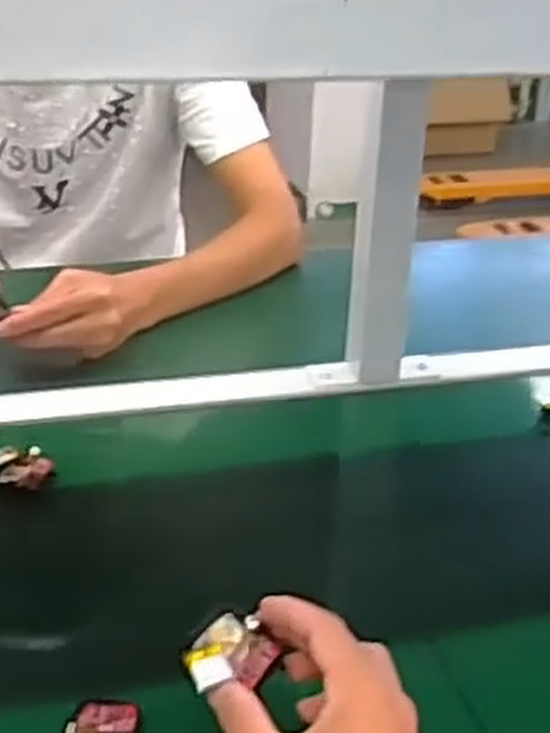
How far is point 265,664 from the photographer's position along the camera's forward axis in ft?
1.667

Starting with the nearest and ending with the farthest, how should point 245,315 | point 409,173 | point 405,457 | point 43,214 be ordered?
point 409,173 < point 405,457 < point 245,315 < point 43,214

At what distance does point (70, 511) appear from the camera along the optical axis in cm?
112.7

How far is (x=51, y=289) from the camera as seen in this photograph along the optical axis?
0.866 meters

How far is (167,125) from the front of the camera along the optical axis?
1.106m

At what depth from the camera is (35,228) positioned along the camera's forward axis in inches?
44.81

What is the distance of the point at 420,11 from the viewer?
0.343 meters

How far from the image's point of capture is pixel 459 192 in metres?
2.828

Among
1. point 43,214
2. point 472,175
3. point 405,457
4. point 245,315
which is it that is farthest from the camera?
point 472,175

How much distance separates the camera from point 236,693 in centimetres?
48.7

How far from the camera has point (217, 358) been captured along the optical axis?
3.224ft

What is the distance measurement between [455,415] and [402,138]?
261 mm

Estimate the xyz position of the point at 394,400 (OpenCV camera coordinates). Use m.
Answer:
(0.110, 0.030, 0.926)

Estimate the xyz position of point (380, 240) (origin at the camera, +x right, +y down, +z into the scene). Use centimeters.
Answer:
(8.7, -10.4, 81.7)

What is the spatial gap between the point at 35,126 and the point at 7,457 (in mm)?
456

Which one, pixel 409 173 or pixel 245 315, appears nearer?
pixel 409 173

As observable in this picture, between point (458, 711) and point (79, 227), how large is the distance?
738mm

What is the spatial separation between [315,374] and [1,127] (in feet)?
1.514

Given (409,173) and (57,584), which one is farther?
(57,584)

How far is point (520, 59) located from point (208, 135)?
734mm

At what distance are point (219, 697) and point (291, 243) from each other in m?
0.642

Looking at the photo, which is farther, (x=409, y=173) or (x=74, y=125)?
(x=74, y=125)

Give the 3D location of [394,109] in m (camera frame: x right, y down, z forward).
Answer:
(0.094, -0.202, 0.770)
